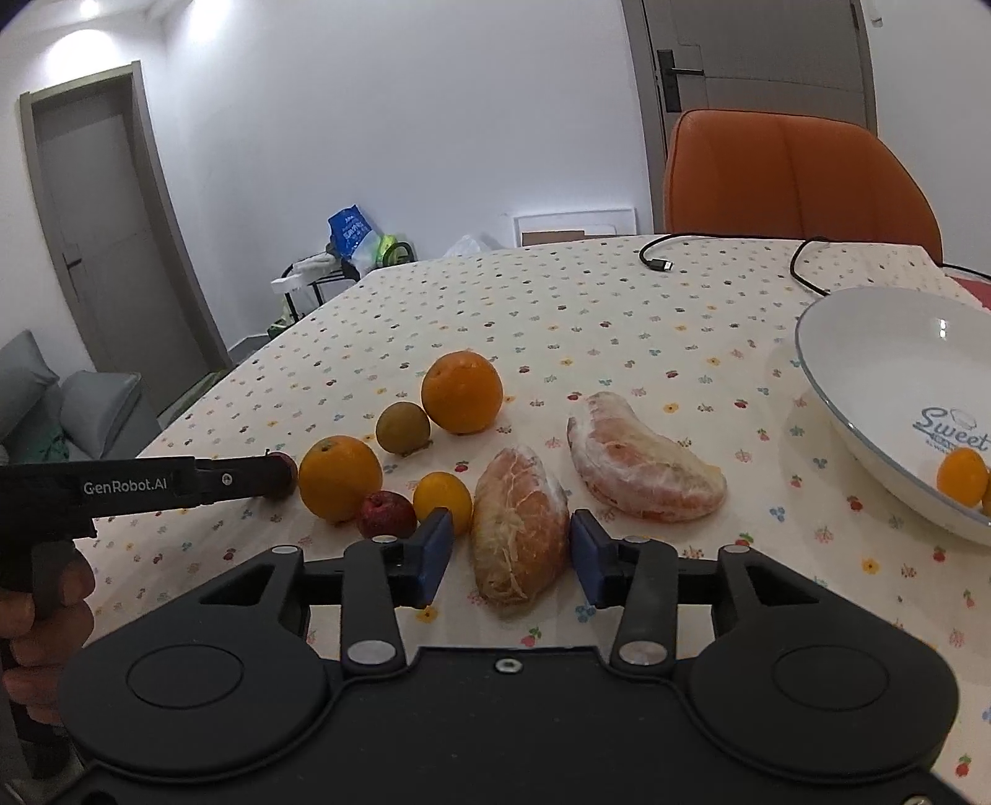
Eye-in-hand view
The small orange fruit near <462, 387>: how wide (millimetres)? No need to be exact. 40
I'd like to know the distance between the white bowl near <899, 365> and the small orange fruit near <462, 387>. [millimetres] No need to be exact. 245
